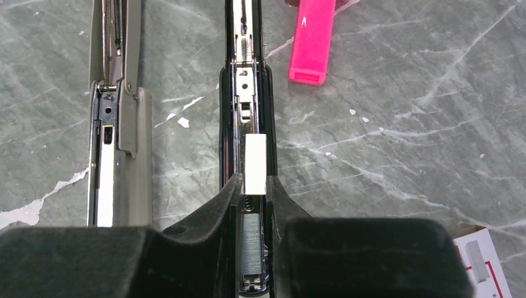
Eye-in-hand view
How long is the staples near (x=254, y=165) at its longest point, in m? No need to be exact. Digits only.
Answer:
0.03
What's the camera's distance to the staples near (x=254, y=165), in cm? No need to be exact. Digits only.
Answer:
15
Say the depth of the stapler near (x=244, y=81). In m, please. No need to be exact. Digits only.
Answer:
0.17
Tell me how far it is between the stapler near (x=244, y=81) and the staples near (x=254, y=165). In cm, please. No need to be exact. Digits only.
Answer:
6
